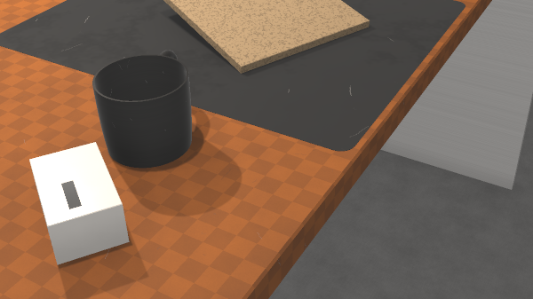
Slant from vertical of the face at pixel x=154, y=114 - 1°
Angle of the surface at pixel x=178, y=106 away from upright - 1°
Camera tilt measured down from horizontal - 36°
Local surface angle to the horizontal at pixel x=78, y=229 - 90°
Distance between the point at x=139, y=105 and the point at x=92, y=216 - 10 cm
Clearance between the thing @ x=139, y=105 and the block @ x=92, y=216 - 2 cm
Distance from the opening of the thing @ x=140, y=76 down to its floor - 6 cm
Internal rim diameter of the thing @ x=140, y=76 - 7 cm
